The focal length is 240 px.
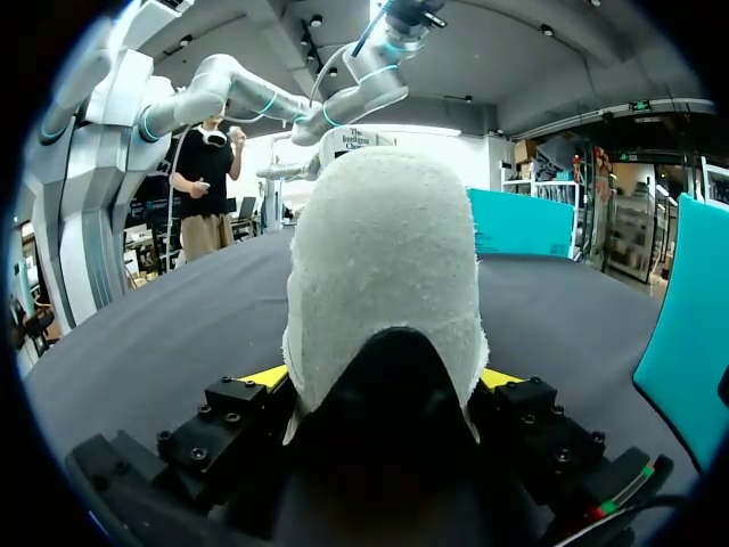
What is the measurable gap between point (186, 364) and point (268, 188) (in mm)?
2235

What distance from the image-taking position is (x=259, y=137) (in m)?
4.132

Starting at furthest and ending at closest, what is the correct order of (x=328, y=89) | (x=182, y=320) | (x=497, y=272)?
(x=328, y=89) > (x=497, y=272) > (x=182, y=320)

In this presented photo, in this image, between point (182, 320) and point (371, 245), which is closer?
point (371, 245)

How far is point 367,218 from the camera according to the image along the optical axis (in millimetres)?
64

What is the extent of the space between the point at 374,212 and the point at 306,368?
0.051 metres

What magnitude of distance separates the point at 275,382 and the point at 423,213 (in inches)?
3.26

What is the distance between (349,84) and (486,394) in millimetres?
5304

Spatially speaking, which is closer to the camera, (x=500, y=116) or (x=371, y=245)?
(x=371, y=245)

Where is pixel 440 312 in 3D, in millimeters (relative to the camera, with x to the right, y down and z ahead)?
(17, 9, 67)

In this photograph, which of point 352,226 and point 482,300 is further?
point 482,300

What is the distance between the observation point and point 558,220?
44.5 cm

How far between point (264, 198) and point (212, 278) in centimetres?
205.9

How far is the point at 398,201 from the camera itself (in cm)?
6.4

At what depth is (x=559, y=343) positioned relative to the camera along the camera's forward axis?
0.159m

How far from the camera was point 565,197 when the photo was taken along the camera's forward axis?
8.386ft

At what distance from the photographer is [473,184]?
180.77 inches

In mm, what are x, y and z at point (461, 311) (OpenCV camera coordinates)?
(24, 9, 68)

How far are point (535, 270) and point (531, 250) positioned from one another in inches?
5.32

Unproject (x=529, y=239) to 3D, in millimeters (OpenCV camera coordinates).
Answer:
(329, -91, 461)

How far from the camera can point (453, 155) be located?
14.635 ft

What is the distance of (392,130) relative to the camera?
4.309m

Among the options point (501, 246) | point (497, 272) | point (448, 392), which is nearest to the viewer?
point (448, 392)
